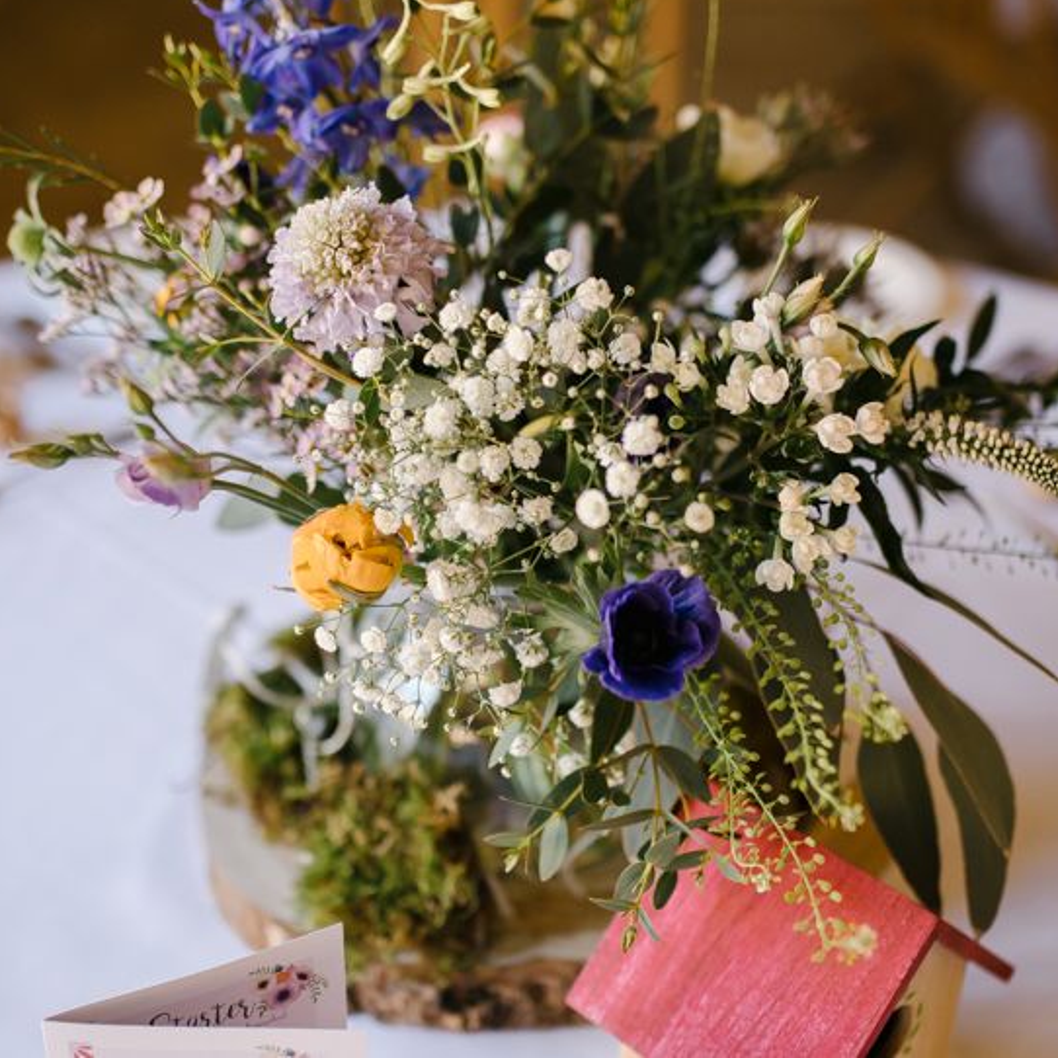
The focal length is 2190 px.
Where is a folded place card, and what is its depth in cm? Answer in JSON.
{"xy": [225, 1012], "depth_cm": 65.7}
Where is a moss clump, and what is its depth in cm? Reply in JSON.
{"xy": [360, 830], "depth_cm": 77.9}
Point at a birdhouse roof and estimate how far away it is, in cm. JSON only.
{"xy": [764, 971], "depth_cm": 67.2}
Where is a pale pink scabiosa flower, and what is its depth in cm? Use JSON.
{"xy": [352, 270], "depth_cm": 62.0}
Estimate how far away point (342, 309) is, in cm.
62.3
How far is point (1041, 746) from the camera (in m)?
0.89
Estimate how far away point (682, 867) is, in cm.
61.8
